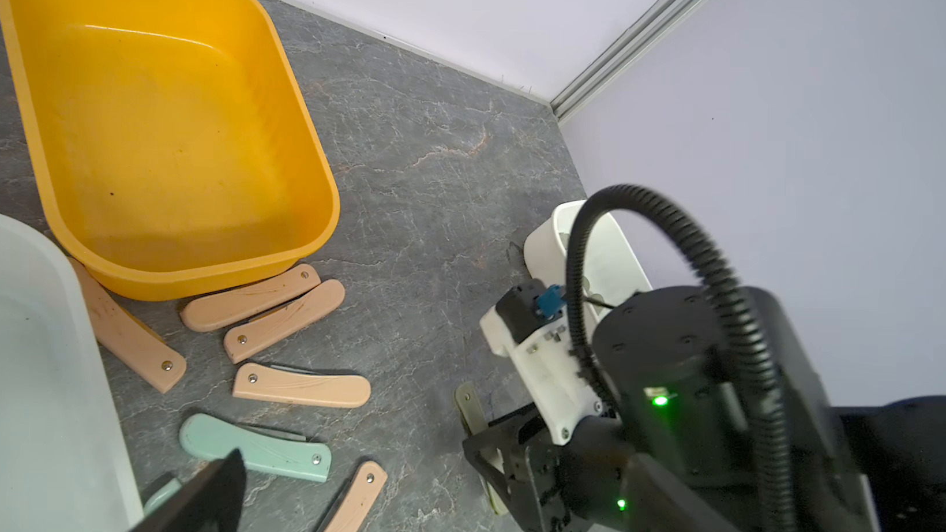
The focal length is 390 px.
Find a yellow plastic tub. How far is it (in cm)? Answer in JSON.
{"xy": [187, 184], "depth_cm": 30.1}
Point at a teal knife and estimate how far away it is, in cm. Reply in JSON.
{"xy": [287, 456], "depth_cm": 25.9}
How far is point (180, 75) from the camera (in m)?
0.333
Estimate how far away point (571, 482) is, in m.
0.221
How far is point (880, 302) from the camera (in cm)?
46.9
